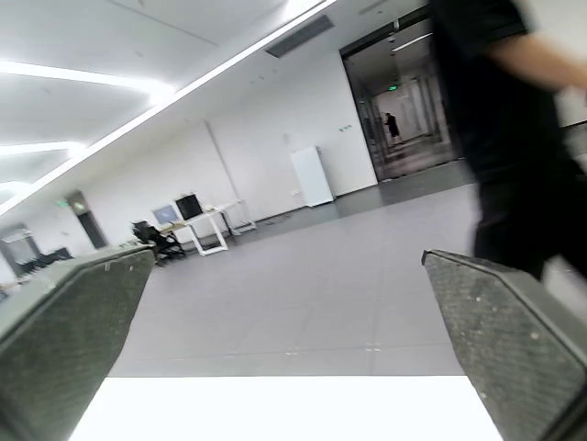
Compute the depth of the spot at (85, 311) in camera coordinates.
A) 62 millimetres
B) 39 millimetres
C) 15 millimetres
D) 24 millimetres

A) 62 millimetres

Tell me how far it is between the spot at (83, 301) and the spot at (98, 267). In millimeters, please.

8 millimetres

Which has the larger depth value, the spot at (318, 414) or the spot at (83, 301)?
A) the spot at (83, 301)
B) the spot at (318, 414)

B) the spot at (318, 414)

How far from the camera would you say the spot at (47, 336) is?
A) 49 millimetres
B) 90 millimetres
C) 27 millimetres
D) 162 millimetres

A) 49 millimetres

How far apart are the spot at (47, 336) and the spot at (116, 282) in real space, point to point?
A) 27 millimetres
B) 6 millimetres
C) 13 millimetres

A) 27 millimetres

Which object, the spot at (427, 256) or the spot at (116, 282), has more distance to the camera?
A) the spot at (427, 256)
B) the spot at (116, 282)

A) the spot at (427, 256)

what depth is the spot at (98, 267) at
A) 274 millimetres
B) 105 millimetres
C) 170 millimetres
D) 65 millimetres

D) 65 millimetres

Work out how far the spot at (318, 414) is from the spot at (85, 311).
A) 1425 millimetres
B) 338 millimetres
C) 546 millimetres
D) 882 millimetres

B) 338 millimetres

